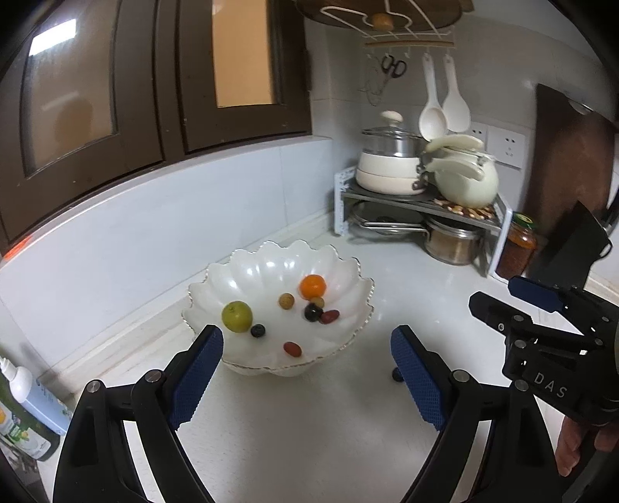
[request] Any idea how wide the green fruit at pixel column 237, row 317 is? Report lengths in metres. Round it. Digits only.
[reply] 0.05
[request] Between the green fruit at pixel column 237, row 317 and the white scalloped bowl at pixel column 254, row 278, which is at greater depth?
[reply] white scalloped bowl
